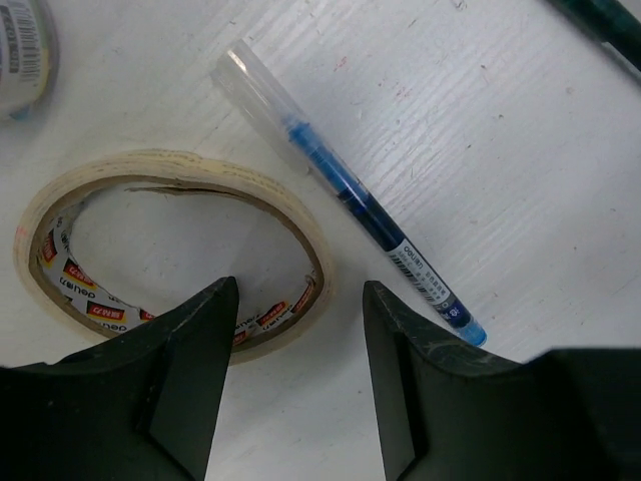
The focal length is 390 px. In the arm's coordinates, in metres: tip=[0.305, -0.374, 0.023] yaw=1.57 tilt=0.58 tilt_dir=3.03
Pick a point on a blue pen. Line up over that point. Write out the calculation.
Blue pen: at (241, 74)
Going straight down, the gripper lands at: (298, 285)
Gap right in the picture ≈ -0.018 m
Gap up in the picture ≈ 0.075 m
Picture right, in the arm's axes = (cos(yaw), sin(yaw)) = (cos(1.57), sin(1.57)) = (0.001, 1.000)
Picture up, in the arm's axes = (-sin(yaw), cos(yaw)) = (-1.000, 0.001)
Move = gap right * picture right + gap up * picture up = -0.018 * (0.001, 1.000) + 0.075 * (-1.000, 0.001) = (-0.075, -0.018) m
Goal = tip + move = (0.305, -0.374) + (-0.075, -0.018) = (0.230, -0.392) m
Length of the move = sqrt((-0.075)^2 + (-0.018)^2) = 0.077 m
Lined up before moving (within 0.02 m)? 0.077 >= 0.02, so no
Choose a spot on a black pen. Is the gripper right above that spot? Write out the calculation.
Black pen: at (606, 20)
Going straight down, the gripper lands at: (298, 285)
Gap right in the picture ≈ 0.094 m
Gap up in the picture ≈ 0.090 m
Picture right, in the arm's axes = (cos(yaw), sin(yaw)) = (cos(1.57), sin(1.57)) = (0.001, 1.000)
Picture up, in the arm's axes = (-sin(yaw), cos(yaw)) = (-1.000, 0.001)
Move = gap right * picture right + gap up * picture up = 0.094 * (0.001, 1.000) + 0.090 * (-1.000, 0.001) = (-0.090, 0.094) m
Goal = tip + move = (0.305, -0.374) + (-0.090, 0.094) = (0.215, -0.280) m
Length of the move = sqrt((-0.090)^2 + 0.094^2) = 0.130 m
Lined up (within 0.02 m)? 0.130 >= 0.02, so no
